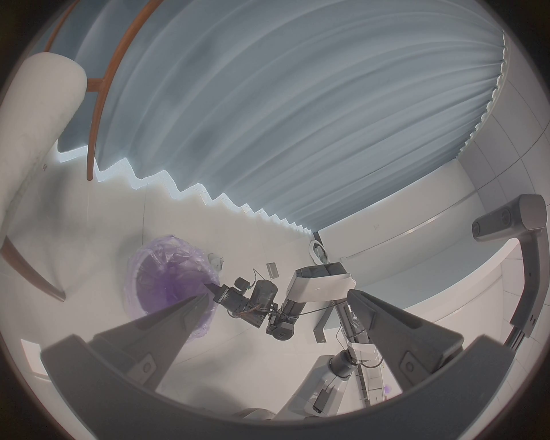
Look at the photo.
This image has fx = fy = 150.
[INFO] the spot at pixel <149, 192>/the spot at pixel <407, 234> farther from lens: The spot at pixel <407, 234>
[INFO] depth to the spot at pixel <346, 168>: 36.0 inches
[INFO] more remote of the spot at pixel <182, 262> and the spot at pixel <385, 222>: The spot at pixel <385, 222>
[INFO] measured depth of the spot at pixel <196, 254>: 14.6 inches
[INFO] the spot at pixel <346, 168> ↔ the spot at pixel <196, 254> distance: 39.0 inches
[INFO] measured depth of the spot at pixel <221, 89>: 13.8 inches
